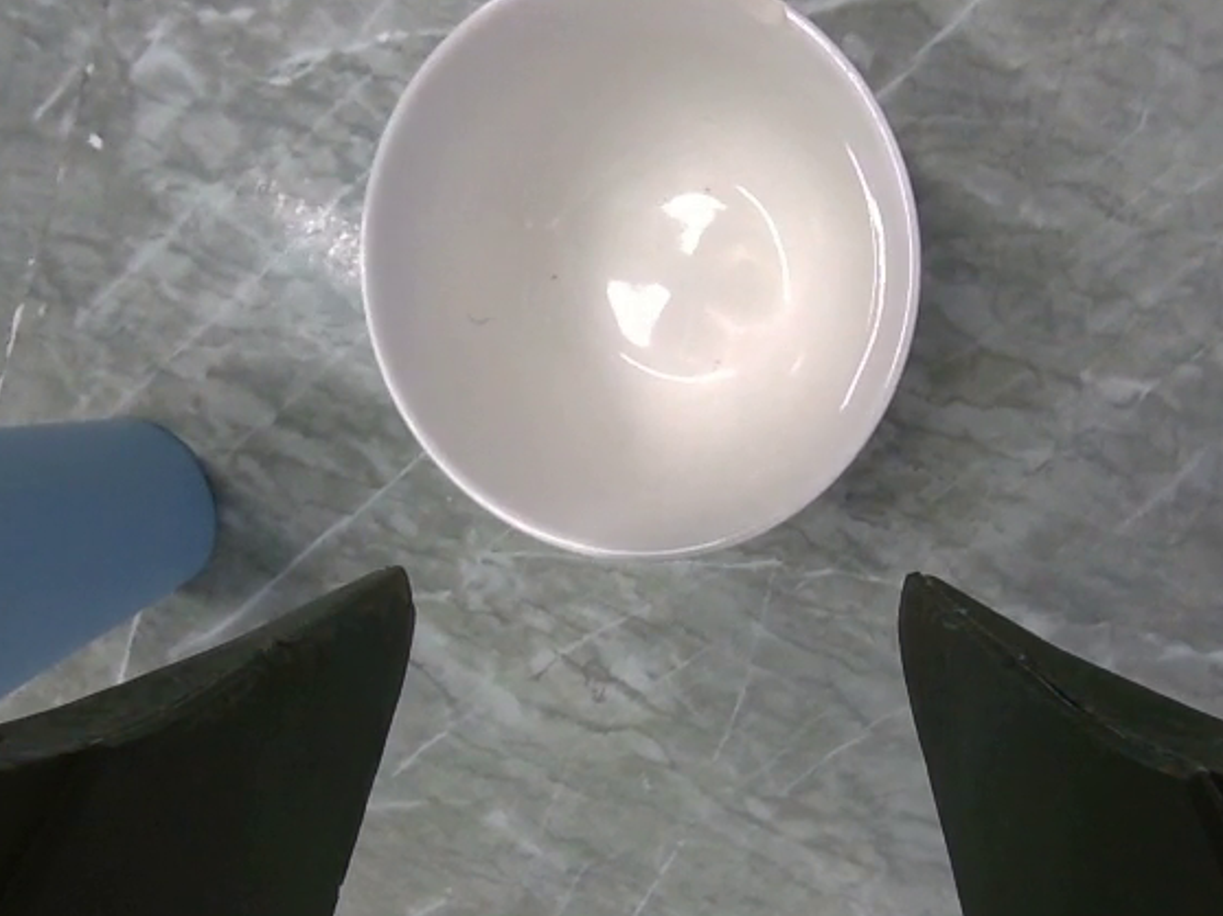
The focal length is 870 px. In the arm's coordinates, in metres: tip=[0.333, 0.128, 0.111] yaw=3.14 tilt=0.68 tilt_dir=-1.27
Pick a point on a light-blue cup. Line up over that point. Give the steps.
Light-blue cup: pixel (86, 516)
Spot straight below the gripper: (695, 541)
Gap right in the picture ≈ -0.178 m
Gap up in the picture ≈ -0.009 m (measured parallel to the ground, though from here the point appears above the landing spot)
Picture right, in the arm's axes = (cos(yaw), sin(yaw)) = (cos(3.14), sin(3.14)) = (-1.000, 0.002)
Picture up, in the arm's axes = (-sin(yaw), cos(yaw)) = (-0.002, -1.000)
Move = gap right × picture right + gap up × picture up = -0.178 × (-1.000, 0.002) + (-0.009) × (-0.002, -1.000) = (0.178, 0.009) m
New position = tip + move = (0.333, 0.128) + (0.178, 0.009) = (0.511, 0.137) m
Length of the move = √(0.178² + 0.009²) = 0.178 m
Already lined up (within 0.02 m)? 0.178 ≥ 0.02, so no
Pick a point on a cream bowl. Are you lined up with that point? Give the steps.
Cream bowl: pixel (643, 224)
Spot straight below the gripper: (695, 541)
Gap right in the picture ≈ -0.026 m
Gap up in the picture ≈ 0.067 m
Picture right, in the arm's axes = (cos(yaw), sin(yaw)) = (cos(3.14), sin(3.14)) = (-1.000, 0.002)
Picture up, in the arm's axes = (-sin(yaw), cos(yaw)) = (-0.002, -1.000)
Move = gap right × picture right + gap up × picture up = -0.026 × (-1.000, 0.002) + 0.067 × (-0.002, -1.000) = (0.026, -0.067) m
New position = tip + move = (0.333, 0.128) + (0.026, -0.067) = (0.359, 0.061) m
Length of the move = √(0.026² + (-0.067)²) = 0.072 m
Lined up (within 0.02 m)? 0.072 ≥ 0.02, so no
